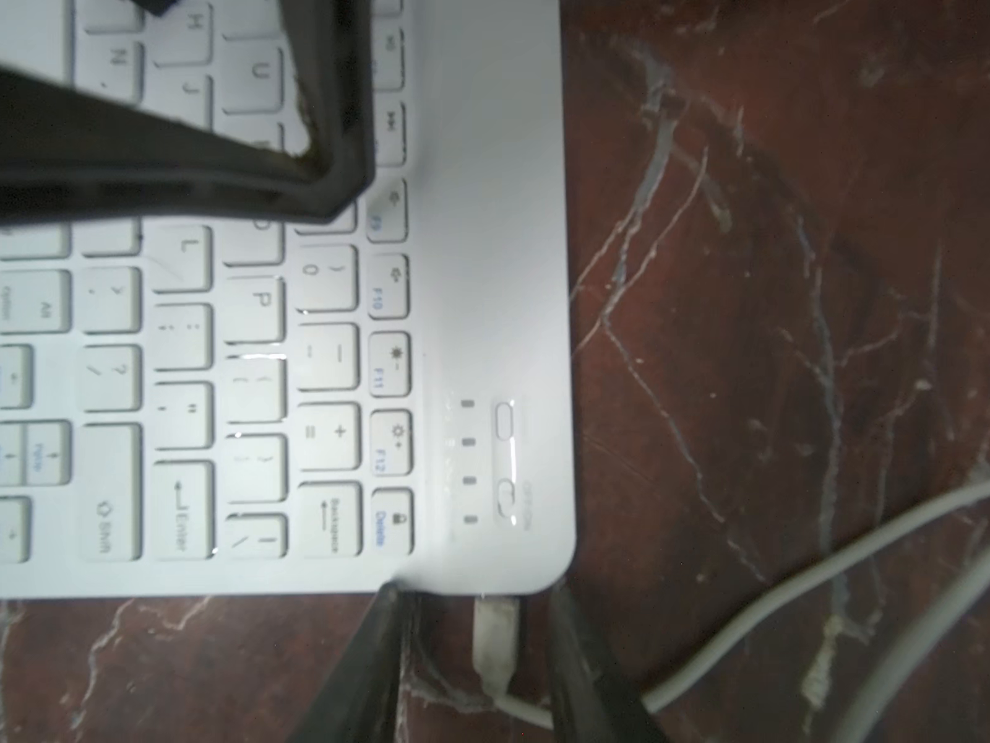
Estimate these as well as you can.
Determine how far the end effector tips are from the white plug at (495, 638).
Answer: 0.008m.
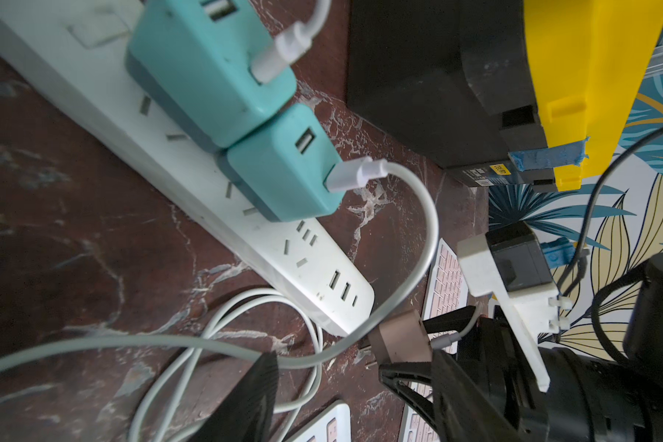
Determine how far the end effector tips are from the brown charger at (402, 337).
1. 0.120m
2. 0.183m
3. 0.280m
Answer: 1.
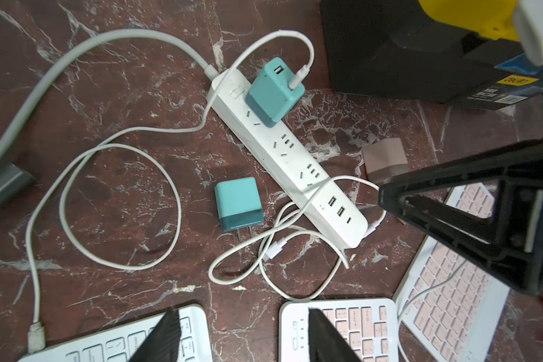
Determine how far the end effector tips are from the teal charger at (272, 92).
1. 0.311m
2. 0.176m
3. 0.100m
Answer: 2.
